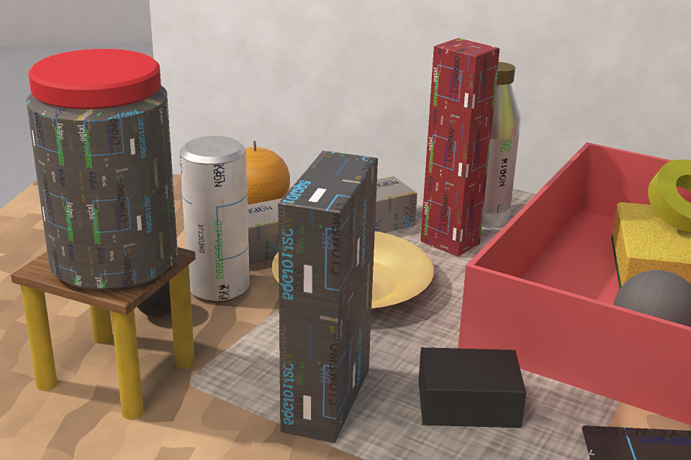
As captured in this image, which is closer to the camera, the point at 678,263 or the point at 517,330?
the point at 517,330

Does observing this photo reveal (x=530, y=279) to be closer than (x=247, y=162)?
Yes

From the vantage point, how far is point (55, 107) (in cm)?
56.7

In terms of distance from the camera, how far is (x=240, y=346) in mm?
739

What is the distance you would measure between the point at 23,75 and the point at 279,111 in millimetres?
2650

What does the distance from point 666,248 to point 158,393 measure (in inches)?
17.53

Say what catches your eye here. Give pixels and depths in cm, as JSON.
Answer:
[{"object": "jar", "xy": [104, 167], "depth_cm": 57.7}, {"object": "box", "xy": [458, 144], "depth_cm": 83.1}]

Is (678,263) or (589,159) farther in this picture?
(589,159)

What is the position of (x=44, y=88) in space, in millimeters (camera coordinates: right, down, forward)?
(-181, -85, 563)

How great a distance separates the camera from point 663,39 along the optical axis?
115.5cm

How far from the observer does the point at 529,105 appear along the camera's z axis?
48.34 inches

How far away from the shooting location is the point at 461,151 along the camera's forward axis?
832mm

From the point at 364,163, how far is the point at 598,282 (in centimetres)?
31.5

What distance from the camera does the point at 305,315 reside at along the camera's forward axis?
0.597 metres

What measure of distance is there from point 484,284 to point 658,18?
59.9cm

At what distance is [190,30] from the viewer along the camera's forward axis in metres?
1.281

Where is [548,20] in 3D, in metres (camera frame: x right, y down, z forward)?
(0.254, -0.263, 1.174)

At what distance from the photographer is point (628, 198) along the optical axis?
0.938 meters
